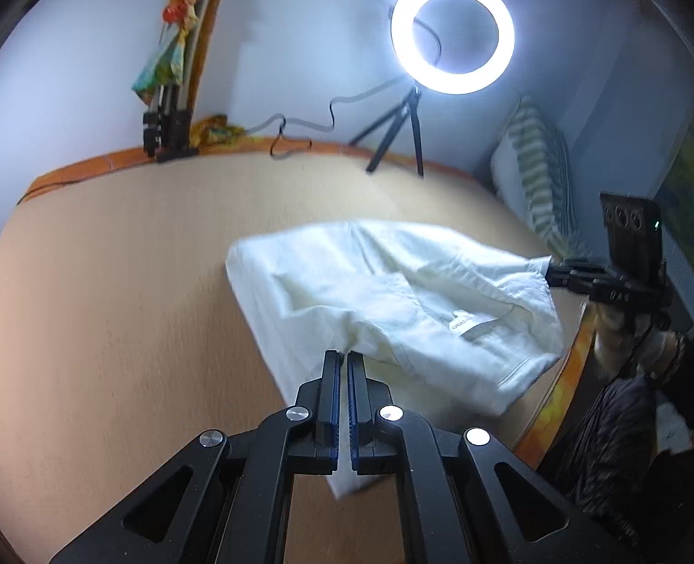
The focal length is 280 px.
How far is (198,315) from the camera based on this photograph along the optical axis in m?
0.167

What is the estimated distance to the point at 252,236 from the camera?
241 mm

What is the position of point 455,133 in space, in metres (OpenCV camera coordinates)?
(0.330, -0.451, 0.714)

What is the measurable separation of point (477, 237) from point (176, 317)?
1.406ft

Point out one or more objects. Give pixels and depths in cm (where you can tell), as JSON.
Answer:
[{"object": "striped pillow", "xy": [540, 176], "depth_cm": 71.4}, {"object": "small white shirt", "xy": [394, 303]}, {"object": "black tripod", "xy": [415, 101], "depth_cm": 46.3}, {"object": "cable", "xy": [307, 124]}]

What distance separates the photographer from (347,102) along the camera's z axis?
0.505 metres

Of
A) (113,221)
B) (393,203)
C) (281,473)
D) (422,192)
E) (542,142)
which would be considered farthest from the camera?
(542,142)

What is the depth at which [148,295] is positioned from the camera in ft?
0.537

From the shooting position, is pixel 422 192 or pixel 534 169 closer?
pixel 422 192

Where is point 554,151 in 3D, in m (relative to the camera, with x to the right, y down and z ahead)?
(0.854, -0.537, 0.809)

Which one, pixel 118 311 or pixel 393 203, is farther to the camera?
pixel 393 203

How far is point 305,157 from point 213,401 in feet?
1.408

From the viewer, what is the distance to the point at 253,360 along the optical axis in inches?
6.20

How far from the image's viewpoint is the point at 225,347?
0.517ft

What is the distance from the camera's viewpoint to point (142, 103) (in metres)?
0.295

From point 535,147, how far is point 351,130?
0.652m

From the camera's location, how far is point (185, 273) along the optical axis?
0.189 metres

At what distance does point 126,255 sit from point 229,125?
36.2 centimetres
